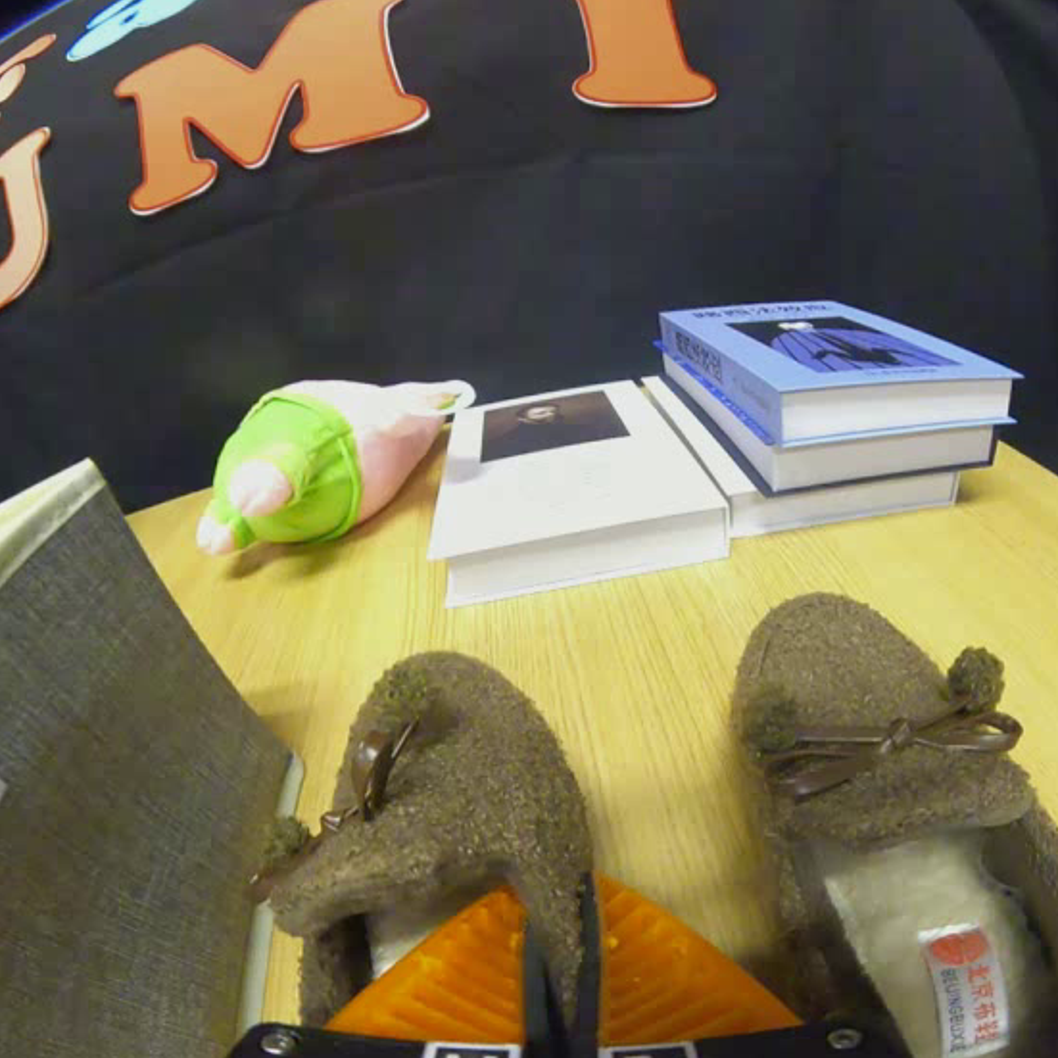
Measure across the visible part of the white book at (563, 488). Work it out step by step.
Actual size ≈ 16.3 cm
Opposite edges: (434, 512), (699, 464)
Size in pixels = √((699 − 434)² + (512 − 464)²) = 269 px
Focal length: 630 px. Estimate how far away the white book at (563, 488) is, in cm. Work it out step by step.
Depth = focal length × actual size ÷ size in pixels = 630 × 16.3 ÷ 269 = 38.2 cm
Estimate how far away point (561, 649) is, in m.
0.303
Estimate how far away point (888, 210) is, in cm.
51.8
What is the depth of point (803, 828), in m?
0.123
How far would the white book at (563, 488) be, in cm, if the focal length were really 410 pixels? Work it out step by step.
Depth = focal length × actual size ÷ size in pixels = 410 × 16.3 ÷ 269 = 24.8 cm
